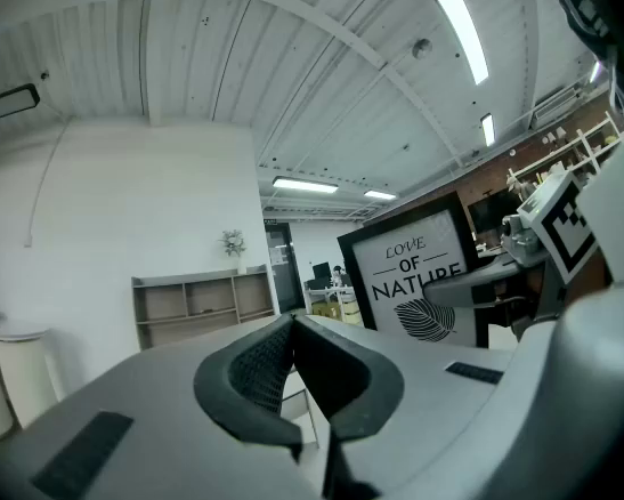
Question: what is distance between the spot at pixel column 385, row 111 and the spot at pixel column 387, row 146
(Unit: m) Roughly is fine. Reply in plain English.
Answer: The distance of the spot at pixel column 385, row 111 from the spot at pixel column 387, row 146 is about 0.9 m.

Question: Of the spot at pixel column 404, row 228 and the spot at pixel column 387, row 146, which lies nearer to the camera? Reply in plain English.
Answer: Comparing the spot at pixel column 404, row 228 with the spot at pixel column 387, row 146, the nearer to the camera is the spot at pixel column 404, row 228.

Question: Depth of the spot at pixel column 385, row 111 from the viewer, in m? Roughly is fine. Reply in plain English.
Answer: The distance from the camera to the spot at pixel column 385, row 111 is 1.8 m.

